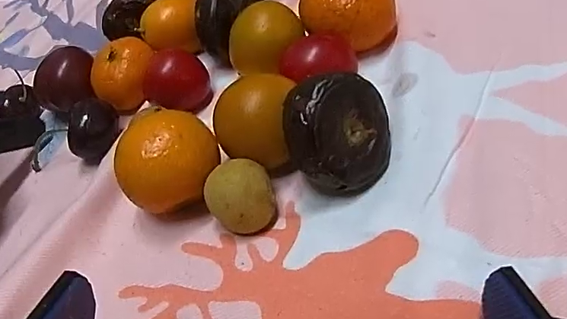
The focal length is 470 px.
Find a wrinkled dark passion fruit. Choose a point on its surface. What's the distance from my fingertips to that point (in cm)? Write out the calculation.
Where the fingertips would meet: pixel (294, 269), depth ≈ 12.9 cm
Wrinkled dark passion fruit: pixel (337, 123), depth ≈ 15.2 cm
Forward = object depth − fingertip depth = 15.2 − 12.9 = 2.3 cm
Right of the fingertips ≈ 1.4 cm
Down from the fingertips ≈ -4.2 cm
Distance = √(forward² + right² + down²) = √(2.3² + 1.4² + (-4.2)²) = 5.0 cm
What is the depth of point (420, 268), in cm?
13.8
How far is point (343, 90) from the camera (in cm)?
15.4
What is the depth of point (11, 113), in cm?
24.3
